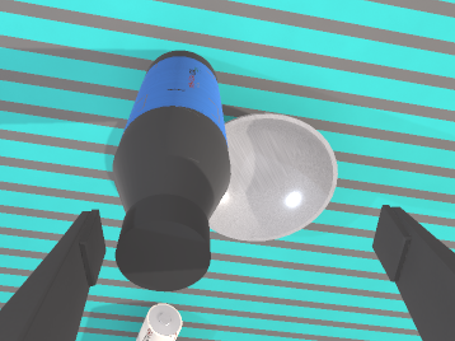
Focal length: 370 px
Please estimate the fingertips' distance from the bowl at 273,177.
[1] 93 millimetres [2] 319 millimetres [3] 172 millimetres
Answer: 3
Lateral offset, tool tip to the battery?
[1] 51 millimetres to the right [2] 51 millimetres to the left
Answer: 2
The spot at 376,82 sideways from the fingers: how far?
[1] 108 millimetres to the right [2] 108 millimetres to the left
Answer: 1
Straight-line distance, gripper fingertips to the bottle?
[1] 20 millimetres [2] 47 millimetres [3] 31 millimetres [4] 72 millimetres
Answer: 3
By how much, and which way, is the spot at 454,239 off to the side of the gripper?
[1] 205 millimetres to the right [2] 205 millimetres to the left
Answer: 1
